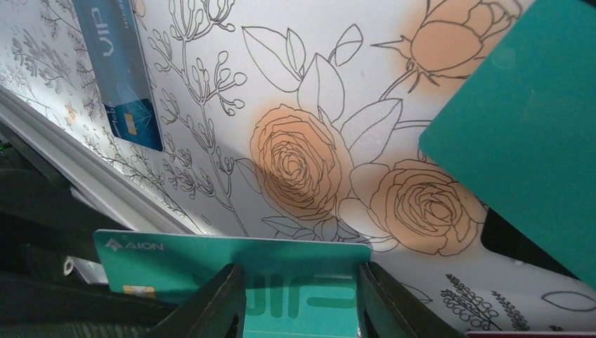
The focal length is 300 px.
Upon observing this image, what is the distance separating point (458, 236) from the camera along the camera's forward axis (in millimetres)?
73

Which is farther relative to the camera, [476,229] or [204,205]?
[204,205]

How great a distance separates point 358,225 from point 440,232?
0.02m

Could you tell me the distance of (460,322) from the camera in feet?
0.27

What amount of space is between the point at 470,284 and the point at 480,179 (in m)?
0.03

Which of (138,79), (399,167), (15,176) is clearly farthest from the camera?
(138,79)

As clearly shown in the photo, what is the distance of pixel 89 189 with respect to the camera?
230 millimetres

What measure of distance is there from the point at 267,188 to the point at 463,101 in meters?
0.07

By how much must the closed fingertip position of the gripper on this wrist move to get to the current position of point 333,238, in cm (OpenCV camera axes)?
(0.9, -1.2, 0.3)

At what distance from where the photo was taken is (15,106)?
0.29m

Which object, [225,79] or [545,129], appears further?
[225,79]

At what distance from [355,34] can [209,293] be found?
0.232 feet

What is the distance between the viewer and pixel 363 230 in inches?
3.55

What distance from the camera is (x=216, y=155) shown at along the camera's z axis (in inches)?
4.77

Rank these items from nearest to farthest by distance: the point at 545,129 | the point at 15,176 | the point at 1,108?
the point at 545,129 < the point at 15,176 < the point at 1,108

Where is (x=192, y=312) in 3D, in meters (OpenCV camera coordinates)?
(-0.023, 0.030, 0.063)

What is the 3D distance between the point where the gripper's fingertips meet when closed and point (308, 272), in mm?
4

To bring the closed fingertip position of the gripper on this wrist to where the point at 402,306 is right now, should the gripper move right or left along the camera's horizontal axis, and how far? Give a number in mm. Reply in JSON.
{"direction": "right", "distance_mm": 20}

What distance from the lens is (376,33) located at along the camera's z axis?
68 mm

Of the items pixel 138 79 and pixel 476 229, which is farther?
pixel 138 79

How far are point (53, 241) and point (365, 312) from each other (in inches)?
3.98

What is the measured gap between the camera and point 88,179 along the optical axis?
233mm

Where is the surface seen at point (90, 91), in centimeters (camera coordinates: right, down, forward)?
(-12.2, -4.6, 17.4)

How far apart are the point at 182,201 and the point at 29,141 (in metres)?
0.24

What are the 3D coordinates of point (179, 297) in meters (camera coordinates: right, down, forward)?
(-0.042, 0.044, 0.105)

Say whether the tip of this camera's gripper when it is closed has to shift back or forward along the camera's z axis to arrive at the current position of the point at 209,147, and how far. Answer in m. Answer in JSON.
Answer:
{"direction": "forward", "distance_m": 0.027}

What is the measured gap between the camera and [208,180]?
0.13 metres
